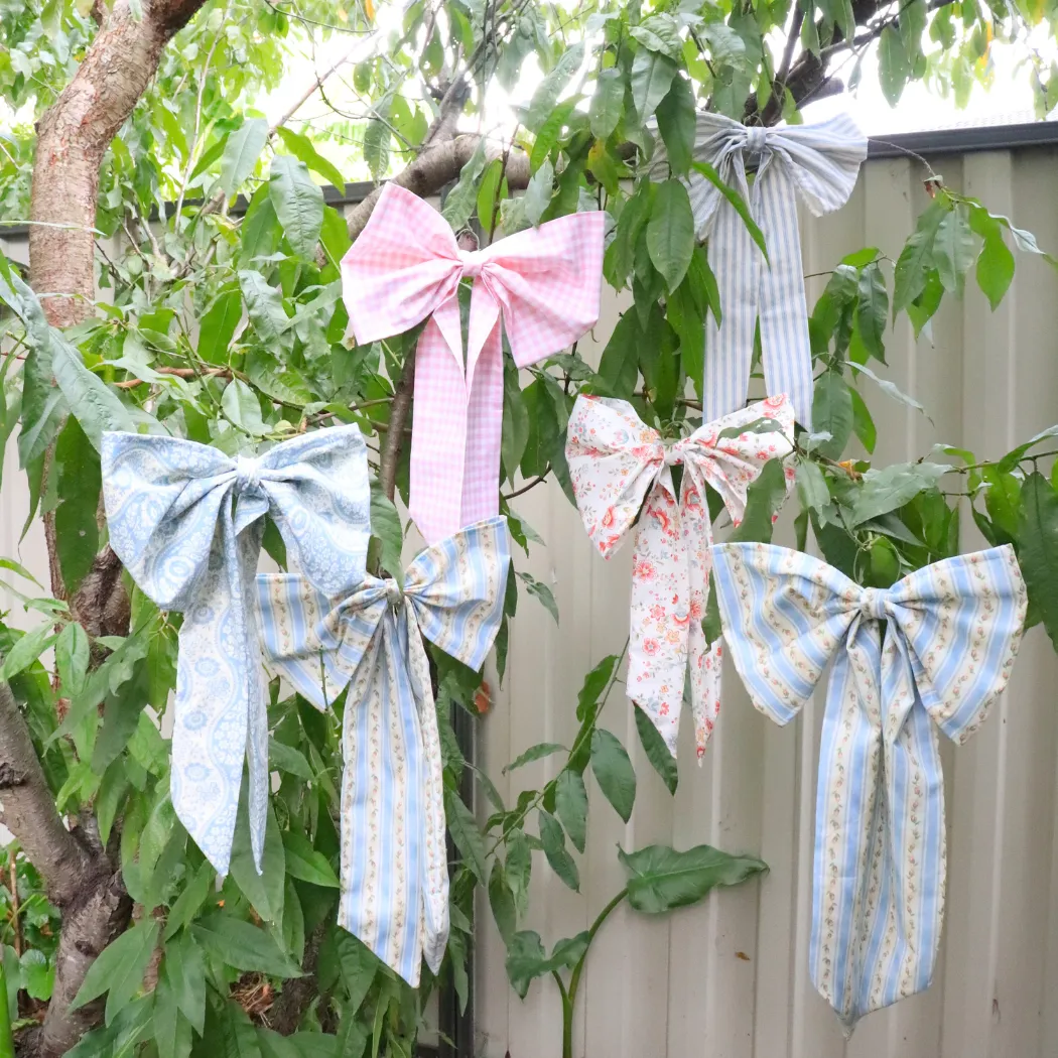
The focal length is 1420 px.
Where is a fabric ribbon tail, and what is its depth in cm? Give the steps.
Location: (429, 809)
Edges: (410, 616), (436, 971)
Span in pixels = √((436 − 410)² + (971 − 616)²) = 356 px
True span ≈ 26.3 cm
Depth = focal length × true span ÷ span in pixels = 1420 × 26.3 ÷ 356 = 104.9 cm
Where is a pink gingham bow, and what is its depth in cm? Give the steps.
Location: (501, 295)
Edges: (437, 540), (479, 251)
Span in pixels = √((479 − 437)² + (540 − 251)²) = 292 px
True span ≈ 21.5 cm
Depth = focal length × true span ÷ span in pixels = 1420 × 21.5 ÷ 292 = 104.6 cm
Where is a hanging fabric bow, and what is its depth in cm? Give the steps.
Location: (875, 739)
Edges: (871, 590), (884, 1006)
Span in pixels = √((884 − 871)² + (1006 − 590)²) = 416 px
True span ≈ 28.7 cm
Depth = focal length × true span ÷ span in pixels = 1420 × 28.7 ÷ 416 = 98.0 cm
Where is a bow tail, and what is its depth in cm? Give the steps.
Location: (849, 832)
Edges: (846, 1030), (855, 630)
Span in pixels = √((855 − 846)² + (1030 − 630)²) = 400 px
True span ≈ 27.9 cm
Depth = focal length × true span ÷ span in pixels = 1420 × 27.9 ÷ 400 = 99.0 cm
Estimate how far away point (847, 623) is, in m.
0.966
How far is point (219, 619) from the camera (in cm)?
95.5
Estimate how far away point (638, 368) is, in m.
1.168
